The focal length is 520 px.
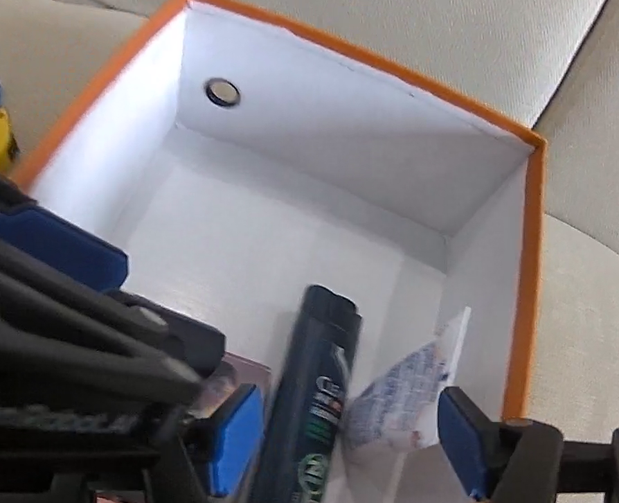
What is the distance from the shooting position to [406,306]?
1.047 ft

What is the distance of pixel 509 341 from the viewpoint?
0.215 metres

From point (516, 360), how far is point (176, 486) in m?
0.171

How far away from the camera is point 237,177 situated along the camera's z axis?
34.5cm

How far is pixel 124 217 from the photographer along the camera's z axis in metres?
0.314

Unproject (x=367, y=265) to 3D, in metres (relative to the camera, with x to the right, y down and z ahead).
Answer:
(0.037, 0.009, 0.329)

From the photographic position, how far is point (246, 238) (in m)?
0.324

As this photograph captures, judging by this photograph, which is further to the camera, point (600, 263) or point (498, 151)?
point (600, 263)

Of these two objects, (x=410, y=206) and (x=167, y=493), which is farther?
(x=410, y=206)

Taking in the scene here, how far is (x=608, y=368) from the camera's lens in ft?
1.061

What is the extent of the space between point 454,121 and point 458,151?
22mm

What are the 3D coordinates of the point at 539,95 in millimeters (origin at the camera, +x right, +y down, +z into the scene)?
(187, -133, 384)

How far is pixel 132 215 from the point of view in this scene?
0.316m

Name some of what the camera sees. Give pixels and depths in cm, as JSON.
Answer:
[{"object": "bottle", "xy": [311, 409], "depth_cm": 23.6}]

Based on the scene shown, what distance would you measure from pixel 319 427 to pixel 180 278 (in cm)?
12.6

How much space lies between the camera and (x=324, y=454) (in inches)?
9.07

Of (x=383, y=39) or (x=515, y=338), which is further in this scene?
(x=383, y=39)

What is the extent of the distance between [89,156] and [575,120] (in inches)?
14.50
